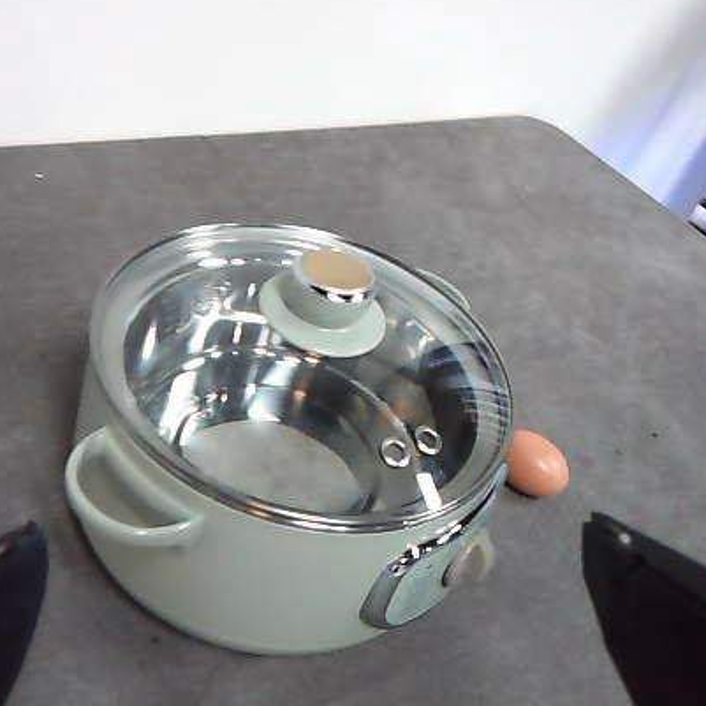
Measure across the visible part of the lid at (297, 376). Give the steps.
Physical span ≈ 23.7 cm
Opposite edges: (98, 295), (501, 459)
Span in pixels = √((501 - 98)² + (459 - 295)²) = 435 px
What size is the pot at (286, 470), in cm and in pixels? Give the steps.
Physical span ≈ 22.7 cm
Opposite edges: (79, 410), (504, 472)
Span in pixels = √((504 - 79)² + (472 - 410)²) = 429 px
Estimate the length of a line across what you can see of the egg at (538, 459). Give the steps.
Physical span ≈ 4.4 cm
Opposite edges: (538, 435), (538, 495)
Span in pixels = 495 - 435 = 60 px
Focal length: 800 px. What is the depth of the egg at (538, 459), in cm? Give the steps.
Depth = focal length × physical span / span in pixels = 800 × 4.4 / 60 = 58.7 cm
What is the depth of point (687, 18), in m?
1.23
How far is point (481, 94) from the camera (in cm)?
109.5
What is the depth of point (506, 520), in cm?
57.9
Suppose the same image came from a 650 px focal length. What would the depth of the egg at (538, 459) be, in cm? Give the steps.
Depth = focal length × physical span / span in pixels = 650 × 4.4 / 60 = 47.7 cm
